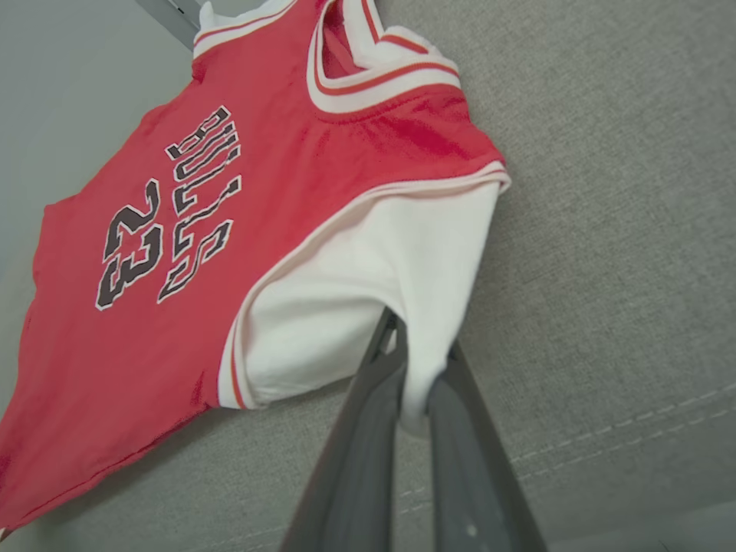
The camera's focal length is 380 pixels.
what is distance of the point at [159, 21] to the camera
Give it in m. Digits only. 0.684
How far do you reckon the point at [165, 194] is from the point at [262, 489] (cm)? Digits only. 22.2
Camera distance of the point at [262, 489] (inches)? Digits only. 6.8
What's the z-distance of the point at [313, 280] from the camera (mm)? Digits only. 148
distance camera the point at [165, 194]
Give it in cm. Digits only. 29.3
